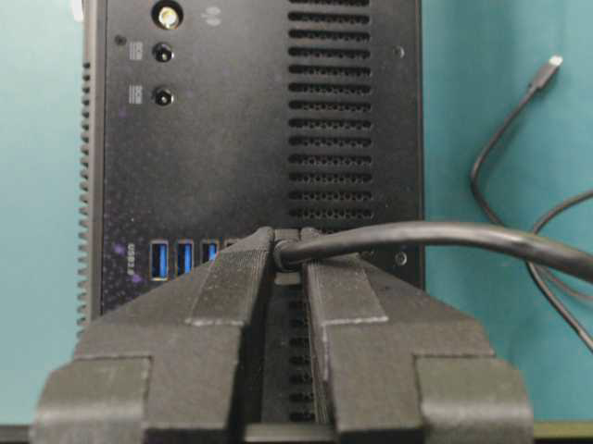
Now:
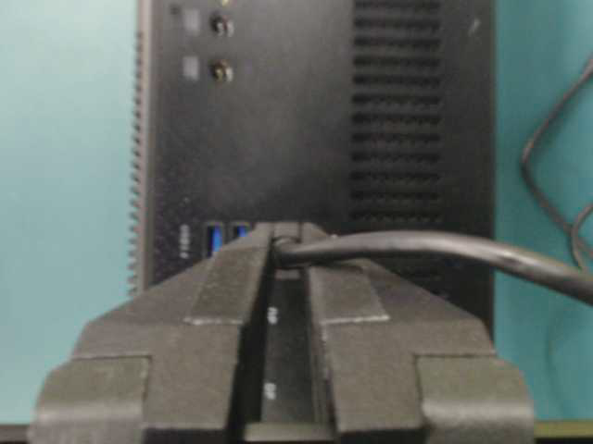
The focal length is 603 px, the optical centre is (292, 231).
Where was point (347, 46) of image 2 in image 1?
[283, 74]
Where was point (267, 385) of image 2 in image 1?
hidden
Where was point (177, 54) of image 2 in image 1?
[122, 82]
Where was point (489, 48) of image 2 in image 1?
[416, 74]
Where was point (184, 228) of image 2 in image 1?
[131, 246]
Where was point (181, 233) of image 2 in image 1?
[127, 251]
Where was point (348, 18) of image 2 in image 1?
[283, 48]
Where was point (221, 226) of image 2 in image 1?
[167, 243]
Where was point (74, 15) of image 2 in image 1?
[36, 42]
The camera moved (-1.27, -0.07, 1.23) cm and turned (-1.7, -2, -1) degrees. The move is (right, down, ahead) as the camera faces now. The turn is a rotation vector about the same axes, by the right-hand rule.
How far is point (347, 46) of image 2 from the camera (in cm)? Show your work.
In image 1: (283, 74)
Lens distortion: small
With the camera's turn undone = (283, 74) rotated by (1.7, 2, 1) degrees = (307, 55)
Disparity in x = 307 − 347 = -40 px
Pixels from centre = 307 − 292 = 15 px
Depth = (focal length × move right − pixels from centre × move ahead) / disparity = (603 × (-1.27) − 15 × 1.23) / (-40) = (-765.81 − 18.45) / (-40) = -784.26 / (-40) = 19.6 cm
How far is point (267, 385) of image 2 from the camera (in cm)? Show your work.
In image 1: hidden, so can't triangulate
Estimated depth ≈ 19.2 cm
